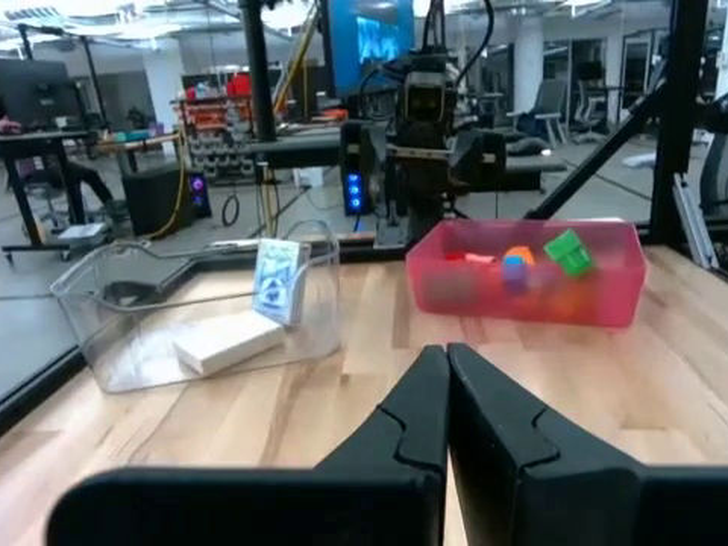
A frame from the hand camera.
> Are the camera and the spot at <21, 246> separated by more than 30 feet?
No.
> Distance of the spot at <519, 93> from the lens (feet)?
14
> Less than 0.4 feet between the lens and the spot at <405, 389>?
Yes.
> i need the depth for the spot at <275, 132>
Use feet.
4
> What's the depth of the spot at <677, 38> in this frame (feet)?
2
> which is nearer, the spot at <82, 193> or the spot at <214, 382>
spot at <214, 382>
